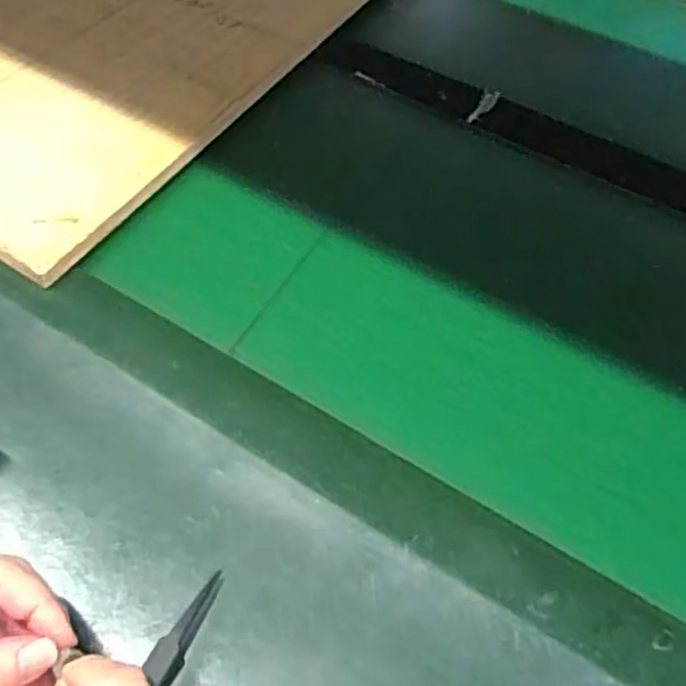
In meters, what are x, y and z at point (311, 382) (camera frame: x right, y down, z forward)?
(-0.021, 0.020, 0.419)

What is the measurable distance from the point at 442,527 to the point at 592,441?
0.113 m

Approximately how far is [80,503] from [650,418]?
0.322m

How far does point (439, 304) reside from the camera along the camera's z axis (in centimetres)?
46.1

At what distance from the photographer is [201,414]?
38.3cm

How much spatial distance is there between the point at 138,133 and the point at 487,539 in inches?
13.41

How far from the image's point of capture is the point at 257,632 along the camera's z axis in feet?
1.117

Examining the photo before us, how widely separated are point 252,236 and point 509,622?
268 millimetres

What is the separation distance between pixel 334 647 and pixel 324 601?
0.019 meters

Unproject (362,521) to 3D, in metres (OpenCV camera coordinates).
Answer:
(0.007, 0.085, 0.368)

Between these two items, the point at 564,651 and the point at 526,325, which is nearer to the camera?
the point at 564,651

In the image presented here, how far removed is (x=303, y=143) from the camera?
553 mm

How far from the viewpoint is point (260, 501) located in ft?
1.203

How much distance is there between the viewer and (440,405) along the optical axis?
0.426 m

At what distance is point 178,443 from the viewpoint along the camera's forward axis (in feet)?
1.230

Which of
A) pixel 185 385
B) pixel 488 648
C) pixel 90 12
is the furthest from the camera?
pixel 90 12

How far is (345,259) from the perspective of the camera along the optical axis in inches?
18.48

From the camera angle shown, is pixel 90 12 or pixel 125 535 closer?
pixel 125 535

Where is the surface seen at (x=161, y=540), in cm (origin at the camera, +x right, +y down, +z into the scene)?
(-9.1, 9.4, 35.3)

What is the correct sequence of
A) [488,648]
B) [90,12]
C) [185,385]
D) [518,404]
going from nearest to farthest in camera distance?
1. [488,648]
2. [185,385]
3. [518,404]
4. [90,12]

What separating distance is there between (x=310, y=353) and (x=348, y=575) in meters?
0.129

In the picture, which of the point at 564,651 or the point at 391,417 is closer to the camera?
the point at 564,651

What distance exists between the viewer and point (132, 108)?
19.17 inches
